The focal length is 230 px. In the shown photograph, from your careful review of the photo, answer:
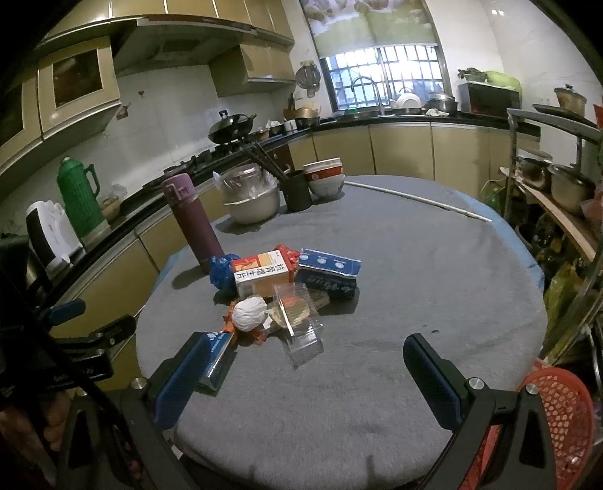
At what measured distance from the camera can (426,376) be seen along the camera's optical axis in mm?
82

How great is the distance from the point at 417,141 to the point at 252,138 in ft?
3.494

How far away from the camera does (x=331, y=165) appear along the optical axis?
587 mm

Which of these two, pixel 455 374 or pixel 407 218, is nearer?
pixel 455 374

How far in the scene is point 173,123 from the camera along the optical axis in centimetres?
106.9

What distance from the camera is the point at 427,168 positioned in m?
1.292

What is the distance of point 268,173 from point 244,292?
414mm

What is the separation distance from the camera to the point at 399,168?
1.384 meters

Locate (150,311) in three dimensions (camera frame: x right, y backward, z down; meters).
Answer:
(-0.340, -0.421, 0.100)

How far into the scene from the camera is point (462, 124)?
1.005m

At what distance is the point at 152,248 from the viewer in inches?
24.46

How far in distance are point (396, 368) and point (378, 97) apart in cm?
220.8

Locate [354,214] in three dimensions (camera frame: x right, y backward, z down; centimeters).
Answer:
(11.8, -54.4, -12.5)

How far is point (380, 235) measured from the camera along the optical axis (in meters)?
0.445

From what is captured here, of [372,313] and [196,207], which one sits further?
[196,207]

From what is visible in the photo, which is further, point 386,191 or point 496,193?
point 496,193

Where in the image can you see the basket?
[557, 406]

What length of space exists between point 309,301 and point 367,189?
0.494 m
